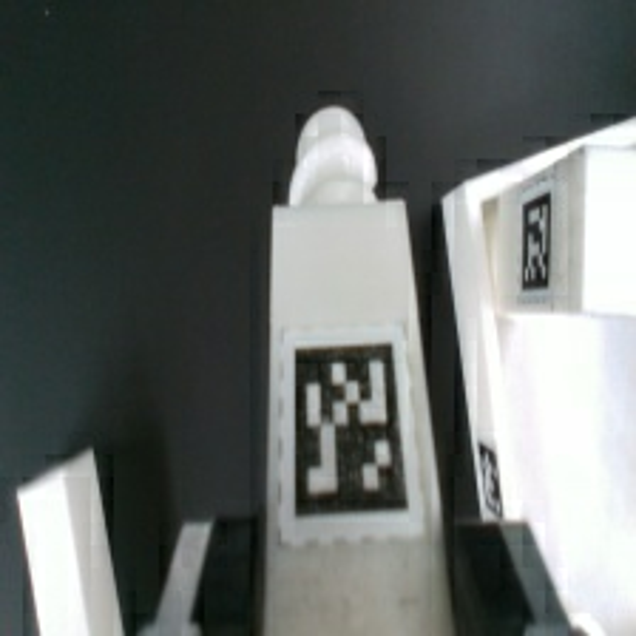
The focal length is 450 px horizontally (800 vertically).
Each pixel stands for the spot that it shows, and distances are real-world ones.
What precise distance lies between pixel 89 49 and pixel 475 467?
23.0 centimetres

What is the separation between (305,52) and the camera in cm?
23.0

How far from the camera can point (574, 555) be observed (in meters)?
0.235

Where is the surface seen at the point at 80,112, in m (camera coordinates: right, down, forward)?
(-0.121, -0.056, 0.225)

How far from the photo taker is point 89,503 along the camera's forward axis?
0.215 meters

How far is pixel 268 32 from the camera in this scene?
0.230m

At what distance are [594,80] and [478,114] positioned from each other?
64mm

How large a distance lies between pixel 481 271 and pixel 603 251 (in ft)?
0.205

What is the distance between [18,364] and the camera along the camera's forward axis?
224mm

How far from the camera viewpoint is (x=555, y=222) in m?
0.163

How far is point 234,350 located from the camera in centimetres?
22.8

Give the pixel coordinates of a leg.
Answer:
[347,370]

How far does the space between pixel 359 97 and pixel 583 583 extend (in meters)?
0.184

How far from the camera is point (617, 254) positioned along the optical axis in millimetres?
147

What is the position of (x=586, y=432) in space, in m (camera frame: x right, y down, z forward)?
(0.138, 0.035, 0.235)
